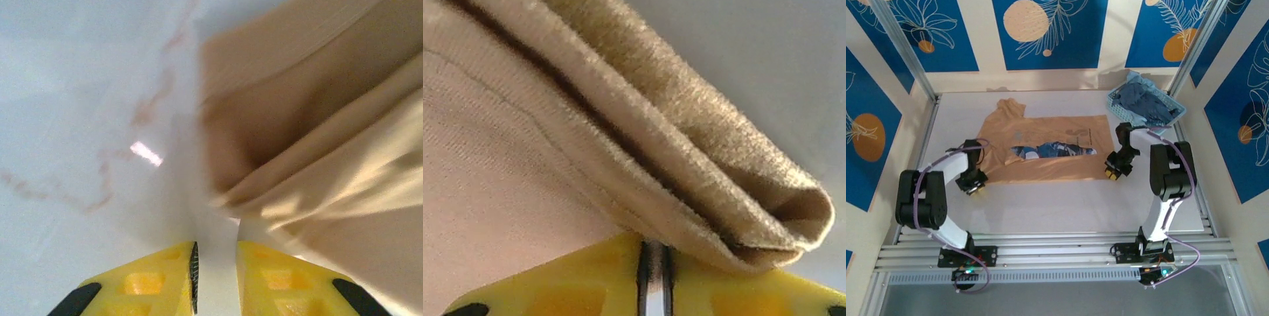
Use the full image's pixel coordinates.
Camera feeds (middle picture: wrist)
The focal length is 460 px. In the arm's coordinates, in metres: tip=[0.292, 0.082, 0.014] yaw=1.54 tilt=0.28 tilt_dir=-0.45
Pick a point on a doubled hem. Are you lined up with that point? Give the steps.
Doubled hem: pixel (747, 203)
Going straight down, the gripper lands at: (657, 256)
Gap right in the image ≈ 0.014 m
Gap up in the image ≈ 0.027 m
Image right, in the arm's axes = (cos(yaw), sin(yaw)) = (cos(1.54), sin(1.54)) = (0.031, 1.000)
Image up, in the arm's axes = (-sin(yaw), cos(yaw)) = (-1.000, 0.031)
Move = gap right × image right + gap up × image up = 0.014 × (0.031, 1.000) + 0.027 × (-1.000, 0.031) = (-0.027, 0.015) m
New position = tip + move = (0.292, 0.082) + (-0.027, 0.015) = (0.265, 0.097) m
Distance to move = √((-0.027)² + 0.015²) = 0.031 m
Lined up (within 0.02 m)? 0.031 ≥ 0.02, so no
